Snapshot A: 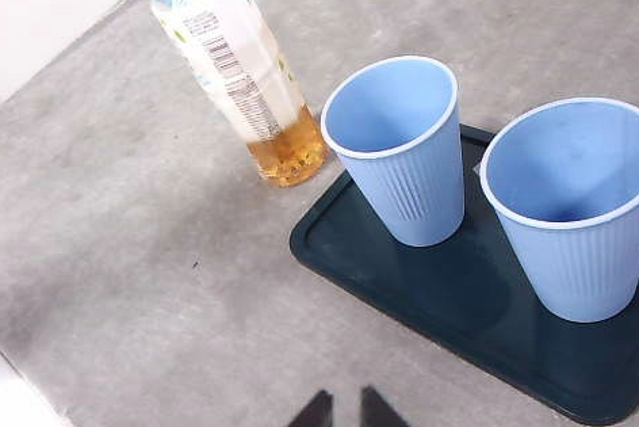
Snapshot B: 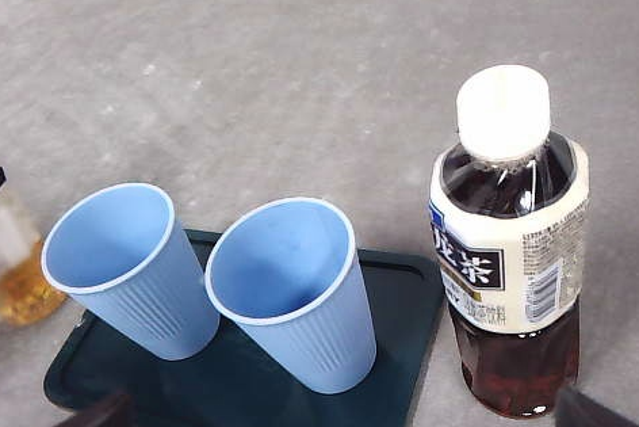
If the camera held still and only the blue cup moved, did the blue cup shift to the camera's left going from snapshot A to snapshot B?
Yes.
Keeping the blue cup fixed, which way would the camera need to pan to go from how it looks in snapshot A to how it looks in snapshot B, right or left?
Right.
